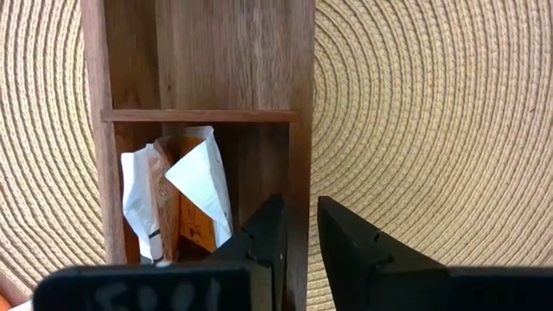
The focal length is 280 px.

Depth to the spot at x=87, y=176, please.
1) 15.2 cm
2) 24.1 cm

1

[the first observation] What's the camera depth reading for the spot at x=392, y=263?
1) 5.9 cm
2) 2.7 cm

1

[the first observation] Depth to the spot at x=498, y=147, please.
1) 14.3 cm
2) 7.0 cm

1

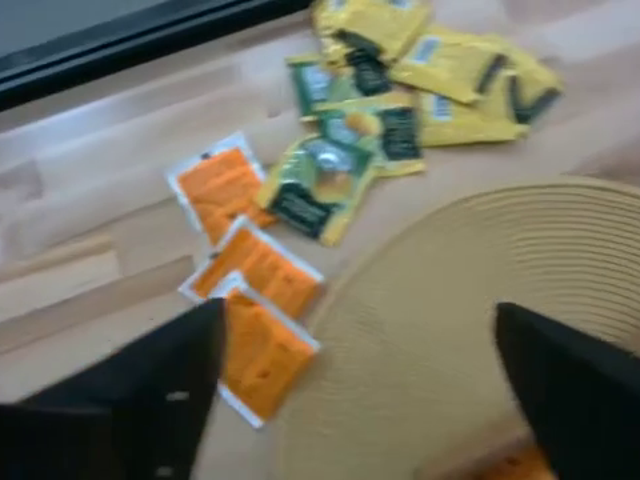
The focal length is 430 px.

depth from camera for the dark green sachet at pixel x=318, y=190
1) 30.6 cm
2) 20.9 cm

1

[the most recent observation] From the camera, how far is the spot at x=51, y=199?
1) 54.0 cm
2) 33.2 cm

2

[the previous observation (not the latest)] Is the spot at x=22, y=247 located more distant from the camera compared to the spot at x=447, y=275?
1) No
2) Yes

2

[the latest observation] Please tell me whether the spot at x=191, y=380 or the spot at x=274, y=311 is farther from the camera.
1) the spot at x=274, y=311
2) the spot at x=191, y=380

1

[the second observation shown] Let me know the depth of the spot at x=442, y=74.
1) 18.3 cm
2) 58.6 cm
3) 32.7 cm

3

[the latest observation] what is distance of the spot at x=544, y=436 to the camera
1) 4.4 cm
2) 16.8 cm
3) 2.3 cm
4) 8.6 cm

4

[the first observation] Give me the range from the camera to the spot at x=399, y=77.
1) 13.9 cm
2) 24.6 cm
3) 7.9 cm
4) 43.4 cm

1

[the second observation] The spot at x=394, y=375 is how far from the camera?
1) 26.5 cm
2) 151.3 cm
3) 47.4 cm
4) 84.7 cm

1

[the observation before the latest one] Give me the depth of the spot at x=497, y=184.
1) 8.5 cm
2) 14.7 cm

2

